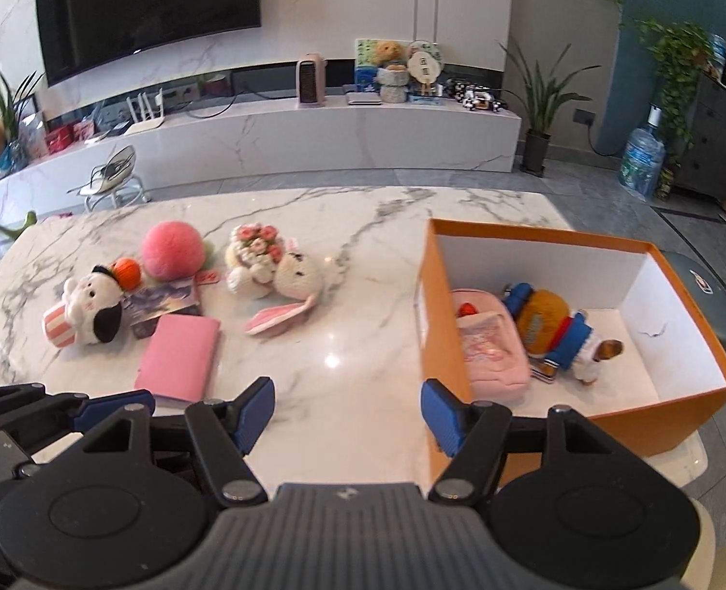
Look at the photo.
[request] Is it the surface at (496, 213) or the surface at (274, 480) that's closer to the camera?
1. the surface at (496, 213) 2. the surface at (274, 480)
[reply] 2.
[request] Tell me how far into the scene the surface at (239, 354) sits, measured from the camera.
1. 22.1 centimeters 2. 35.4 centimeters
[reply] 2.
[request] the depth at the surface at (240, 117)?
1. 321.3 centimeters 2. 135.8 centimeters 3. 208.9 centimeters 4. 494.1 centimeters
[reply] 2.
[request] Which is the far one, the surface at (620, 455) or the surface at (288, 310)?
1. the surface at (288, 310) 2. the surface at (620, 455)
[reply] 1.
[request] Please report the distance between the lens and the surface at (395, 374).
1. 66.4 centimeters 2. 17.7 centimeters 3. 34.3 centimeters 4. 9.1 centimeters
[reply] 3.
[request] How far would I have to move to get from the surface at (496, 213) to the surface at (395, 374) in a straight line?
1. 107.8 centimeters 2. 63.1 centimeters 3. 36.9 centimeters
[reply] 3.
